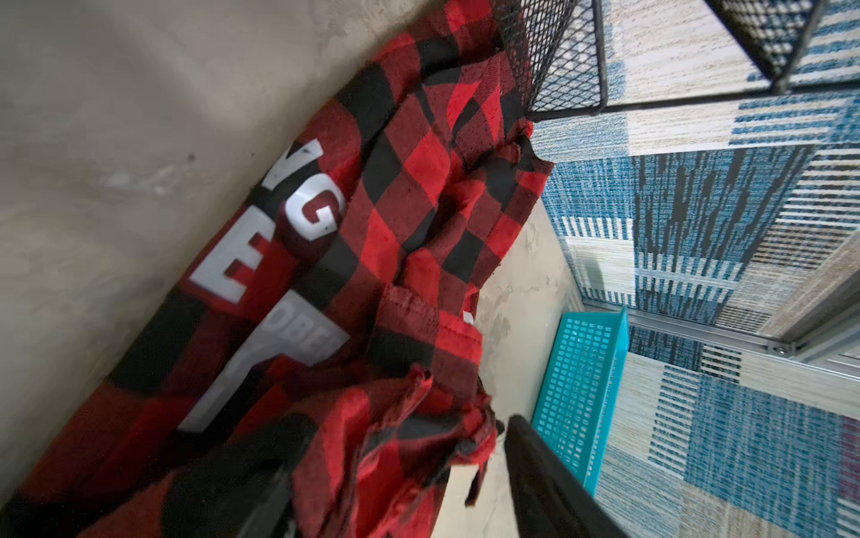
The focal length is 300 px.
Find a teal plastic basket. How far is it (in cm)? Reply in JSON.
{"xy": [571, 421], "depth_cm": 52.3}
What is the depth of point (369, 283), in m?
0.179
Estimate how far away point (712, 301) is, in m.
0.589
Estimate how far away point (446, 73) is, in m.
0.213
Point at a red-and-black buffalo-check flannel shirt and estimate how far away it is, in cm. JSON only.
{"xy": [365, 423], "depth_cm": 11.5}
